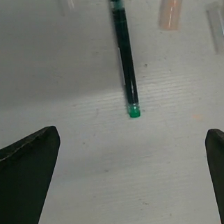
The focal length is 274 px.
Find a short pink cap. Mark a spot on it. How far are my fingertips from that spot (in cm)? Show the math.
Where the fingertips would meet: pixel (130, 133), depth: about 14.9 cm
Short pink cap: pixel (172, 1), depth: about 20.9 cm
Forward = object depth - fingertip depth = 20.9 - 14.9 = 6.0 cm
Right of the fingertips: about 3.0 cm
Down from the fingertips: about -9.4 cm
Distance = sqrt(forward^2 + right^2 + down^2) = sqrt(6.0^2 + 3.0^2 + (-9.4)^2) = 11.5 cm
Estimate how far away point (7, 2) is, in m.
0.181
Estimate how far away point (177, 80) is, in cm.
23.2
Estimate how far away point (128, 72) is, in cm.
21.1
